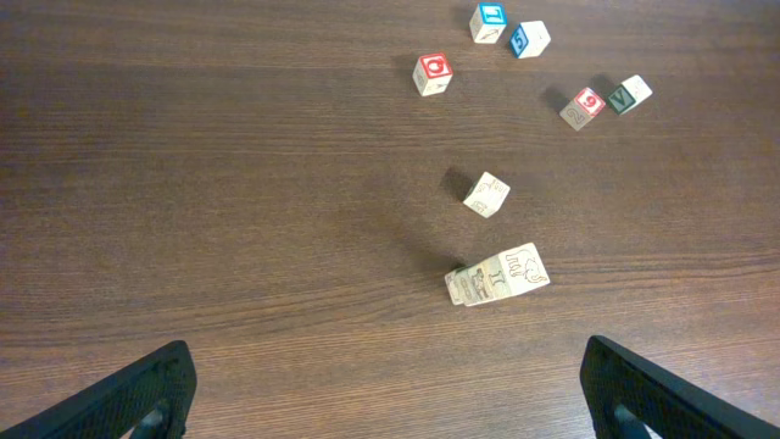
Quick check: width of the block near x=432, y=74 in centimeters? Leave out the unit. 4.3
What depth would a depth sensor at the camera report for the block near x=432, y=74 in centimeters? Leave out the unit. 42.1
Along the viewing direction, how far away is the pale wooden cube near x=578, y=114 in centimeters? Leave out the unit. 45.7
